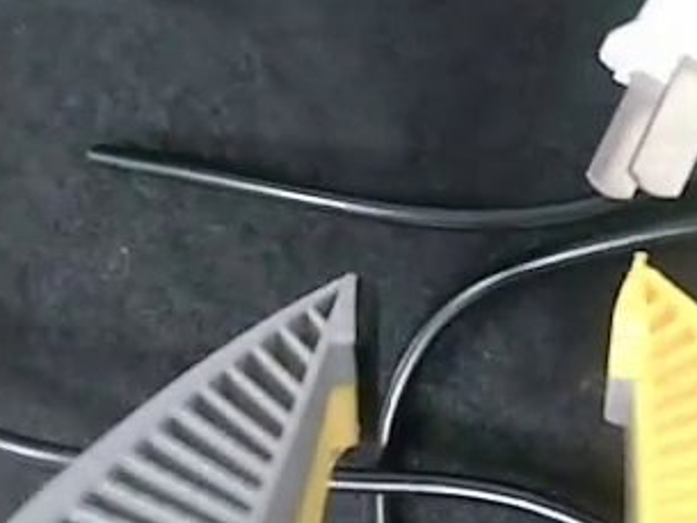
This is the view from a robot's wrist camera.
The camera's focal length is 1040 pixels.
Of the pair point (542, 314) and point (215, 387), the one farther out is point (542, 314).
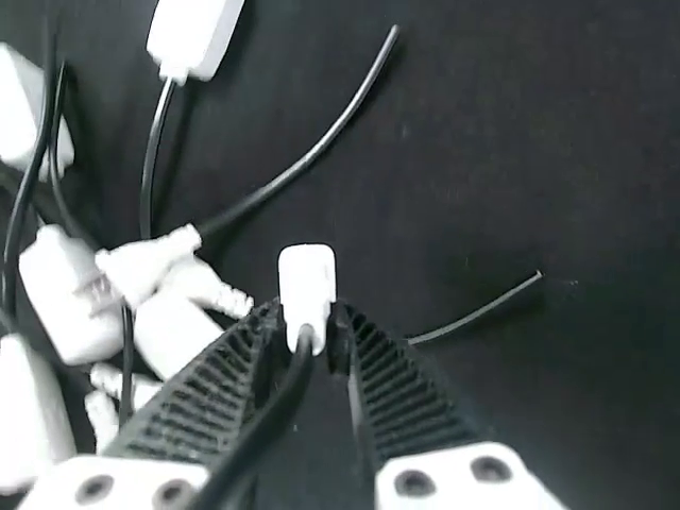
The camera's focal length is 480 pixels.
Of the pair point (84, 92) and the small white connector at (307, 279), the one farther out is point (84, 92).
